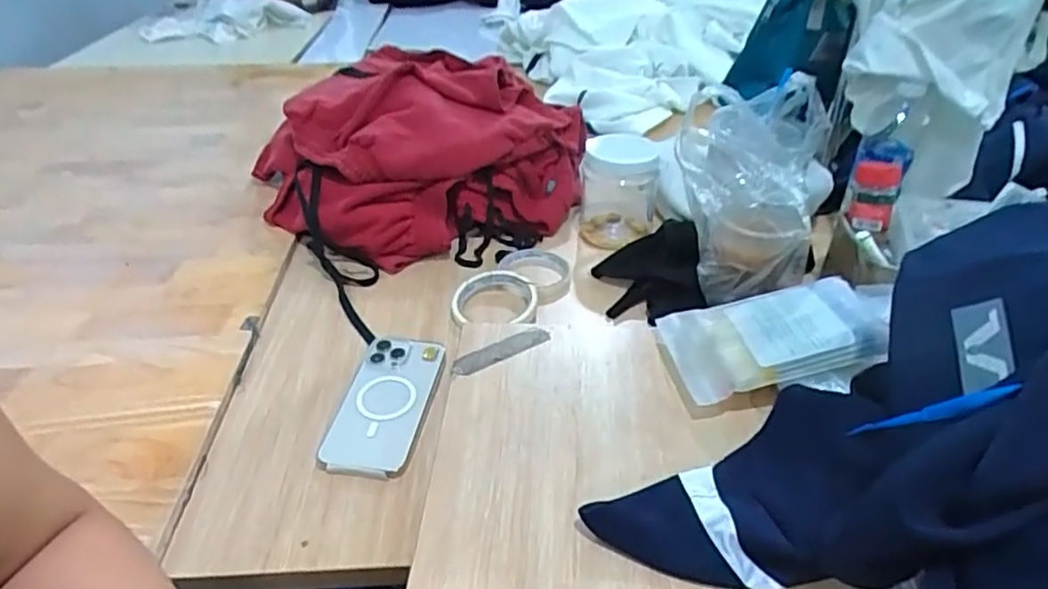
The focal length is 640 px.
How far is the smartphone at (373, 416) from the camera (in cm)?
59.8
